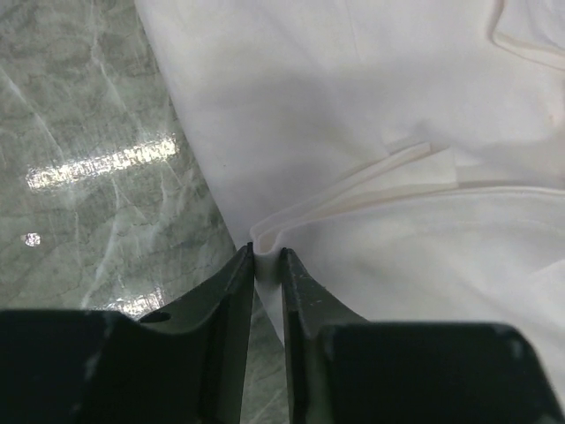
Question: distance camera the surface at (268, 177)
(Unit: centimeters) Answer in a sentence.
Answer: The surface at (268, 177) has a depth from the camera of 15.4 cm.

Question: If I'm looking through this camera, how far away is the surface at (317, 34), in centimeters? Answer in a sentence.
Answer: Relative to the camera, the surface at (317, 34) sits at a depth of 14.9 cm.

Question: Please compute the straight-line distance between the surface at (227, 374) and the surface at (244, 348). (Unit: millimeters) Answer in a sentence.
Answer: Measured point to point, the surface at (227, 374) and the surface at (244, 348) are 33 mm apart.

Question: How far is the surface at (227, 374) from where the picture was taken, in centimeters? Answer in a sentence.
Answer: The distance between the lens and the surface at (227, 374) is 7.9 cm.

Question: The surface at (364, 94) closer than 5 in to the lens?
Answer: No

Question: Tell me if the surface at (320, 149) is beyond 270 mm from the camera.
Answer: No

